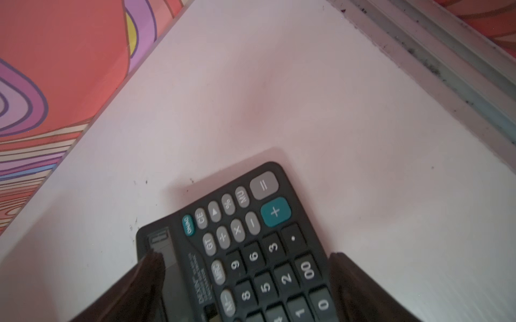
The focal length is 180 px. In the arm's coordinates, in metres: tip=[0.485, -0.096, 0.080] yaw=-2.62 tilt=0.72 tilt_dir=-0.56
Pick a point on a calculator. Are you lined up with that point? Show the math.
Calculator: pixel (251, 222)
Where the gripper would land if it went straight down: (275, 239)
Offset right in the image ~ -0.020 m
Offset up in the image ~ 0.011 m
Image right, in the arm's axes = (cos(yaw), sin(yaw)) = (cos(-2.62), sin(-2.62)) = (-0.867, -0.498)
Image up, in the arm's axes = (-sin(yaw), cos(yaw)) = (0.498, -0.867)
Move = offset right * image right + offset up * image up = -0.020 * (-0.867, -0.498) + 0.011 * (0.498, -0.867) = (0.023, 0.000) m
Target = tip + move = (0.485, -0.096) + (0.023, 0.000) = (0.508, -0.096) m
Distance to move = sqrt(0.023**2 + 0.000**2) = 0.023 m
Lined up (within 0.02 m)? 0.023 >= 0.02, so no
